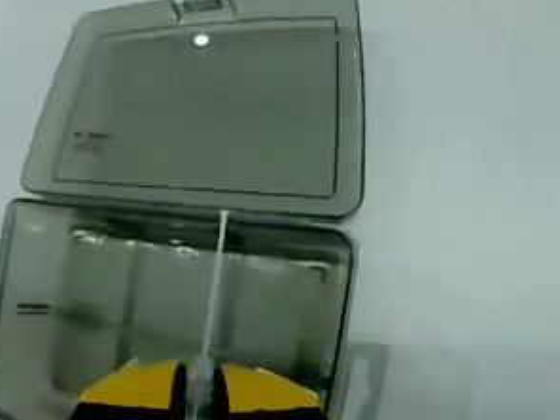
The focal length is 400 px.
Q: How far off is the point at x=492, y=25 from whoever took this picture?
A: 192 millimeters
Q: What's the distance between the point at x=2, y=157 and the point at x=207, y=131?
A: 165 millimeters
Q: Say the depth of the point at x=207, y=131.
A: 178 millimeters
